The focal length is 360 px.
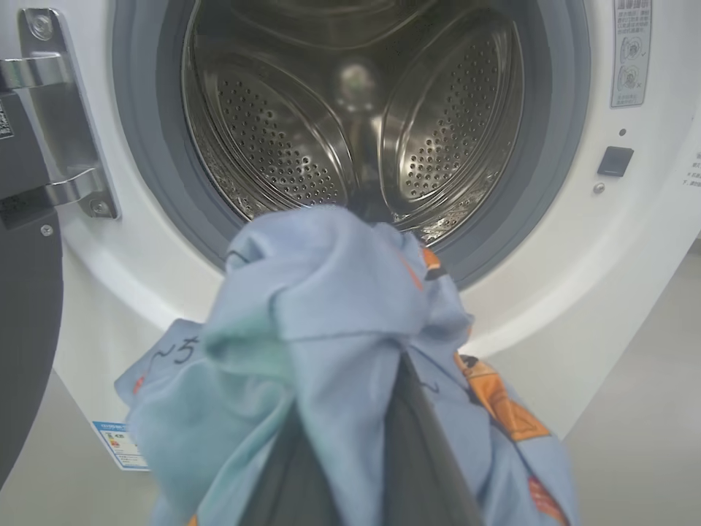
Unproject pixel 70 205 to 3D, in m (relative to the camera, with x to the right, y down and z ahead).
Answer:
(-0.218, -0.045, 0.289)

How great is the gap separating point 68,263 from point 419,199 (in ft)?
1.788

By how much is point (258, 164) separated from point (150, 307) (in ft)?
1.238

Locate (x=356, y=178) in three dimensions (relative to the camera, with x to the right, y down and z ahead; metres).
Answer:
(0.011, -0.151, 0.660)

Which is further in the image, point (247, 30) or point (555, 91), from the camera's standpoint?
point (247, 30)

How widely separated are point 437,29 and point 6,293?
0.599 m

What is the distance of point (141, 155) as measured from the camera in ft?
0.905

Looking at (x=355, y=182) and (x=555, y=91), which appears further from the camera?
(x=355, y=182)

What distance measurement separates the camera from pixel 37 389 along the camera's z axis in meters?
0.259

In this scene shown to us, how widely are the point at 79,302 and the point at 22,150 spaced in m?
0.149

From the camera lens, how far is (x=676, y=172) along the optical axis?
26.2 centimetres

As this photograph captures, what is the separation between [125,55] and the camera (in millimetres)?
242

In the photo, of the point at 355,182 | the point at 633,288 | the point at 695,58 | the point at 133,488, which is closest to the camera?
the point at 695,58

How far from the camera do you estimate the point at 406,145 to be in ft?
2.106

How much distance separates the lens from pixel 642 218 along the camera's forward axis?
11.17 inches

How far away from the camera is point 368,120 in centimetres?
61.0

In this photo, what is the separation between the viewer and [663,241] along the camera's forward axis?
0.291 m

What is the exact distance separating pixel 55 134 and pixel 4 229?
0.268 ft

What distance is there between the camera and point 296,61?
22.44 inches

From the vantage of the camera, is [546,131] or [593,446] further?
[593,446]

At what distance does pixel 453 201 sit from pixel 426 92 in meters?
0.191

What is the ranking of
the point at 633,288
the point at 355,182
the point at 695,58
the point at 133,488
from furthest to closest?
the point at 355,182 → the point at 133,488 → the point at 633,288 → the point at 695,58

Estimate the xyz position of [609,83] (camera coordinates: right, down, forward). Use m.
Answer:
(0.184, -0.128, 0.248)
